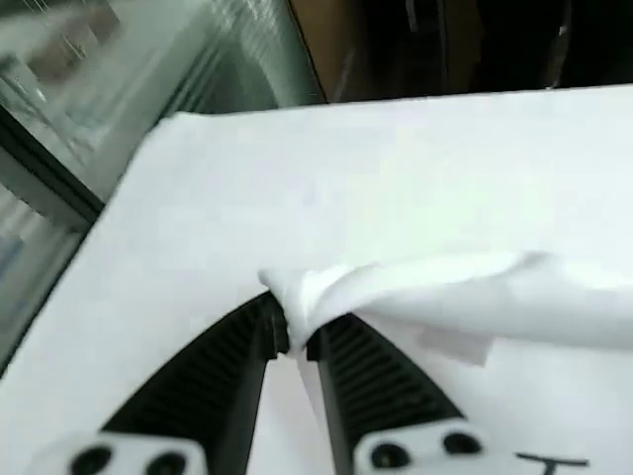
less depth (the spot at pixel [394, 244] vs the spot at pixel [298, 93]) - The spot at pixel [394, 244]
camera range to the spot at pixel [545, 165] - 17.7 in
the spot at pixel [77, 22] distance to camera - 26.2 in
Euclidean distance the spot at pixel [385, 196] to the spot at pixel [79, 237] - 16.8 in
measured depth of the spot at pixel [458, 145] - 19.6 in
proximity winner the spot at pixel [385, 196] vs the spot at pixel [79, 237] - The spot at pixel [385, 196]
